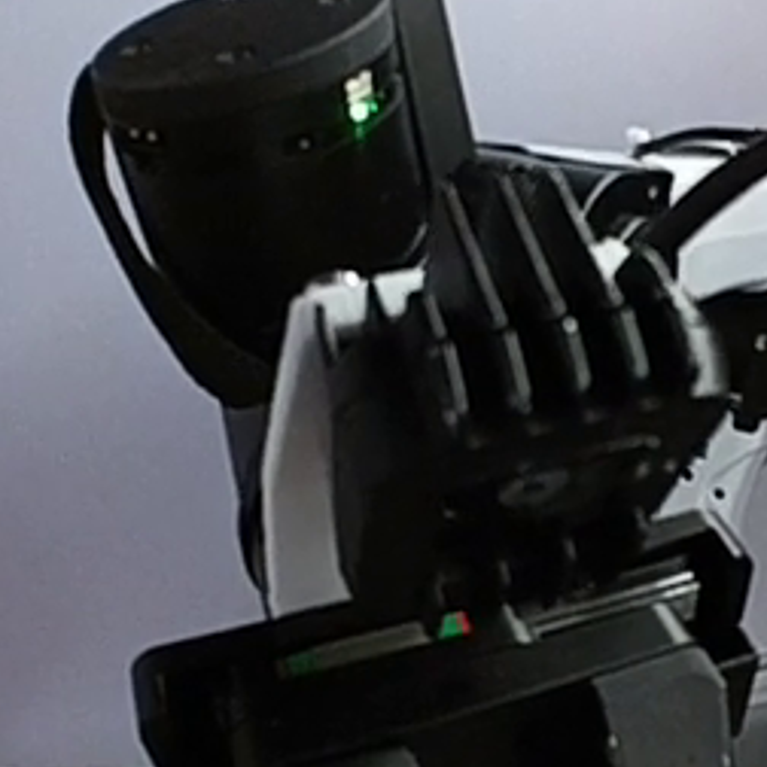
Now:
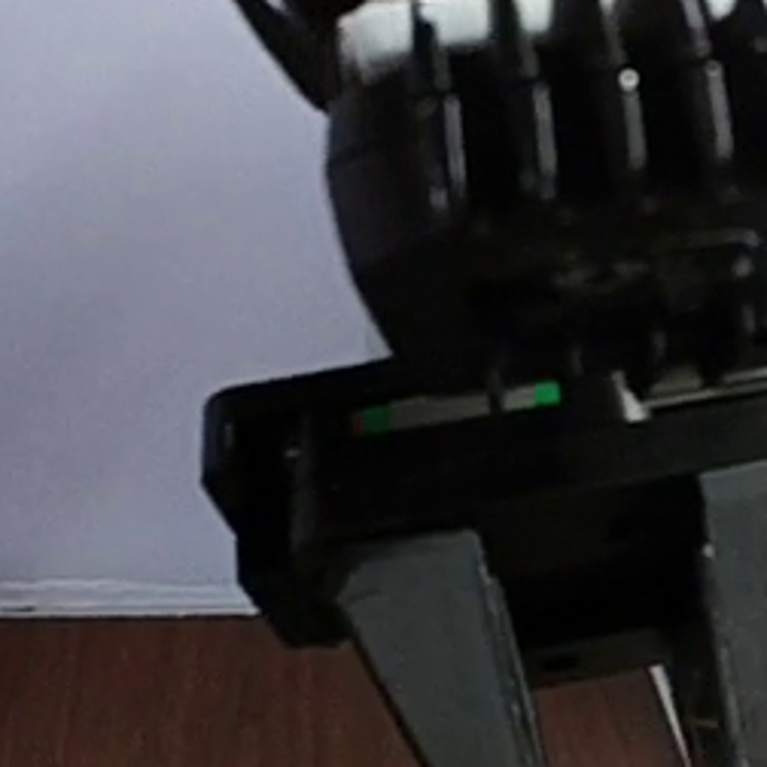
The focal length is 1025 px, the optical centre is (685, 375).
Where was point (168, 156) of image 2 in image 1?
[17, 344]
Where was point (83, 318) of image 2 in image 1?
out of view
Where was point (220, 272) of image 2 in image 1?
[75, 459]
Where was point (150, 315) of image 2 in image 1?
[10, 503]
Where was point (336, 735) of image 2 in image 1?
out of view
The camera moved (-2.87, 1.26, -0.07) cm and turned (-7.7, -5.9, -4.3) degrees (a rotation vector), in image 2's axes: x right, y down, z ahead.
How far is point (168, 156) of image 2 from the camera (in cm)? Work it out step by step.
Same point in image 1: (17, 344)
Lens distortion: too large to triangulate
Depth by eye ≈ 55.7 cm
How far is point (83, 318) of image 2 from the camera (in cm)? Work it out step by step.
Same point in image 1: out of view, so can't triangulate
Depth by eye ≈ 58.6 cm
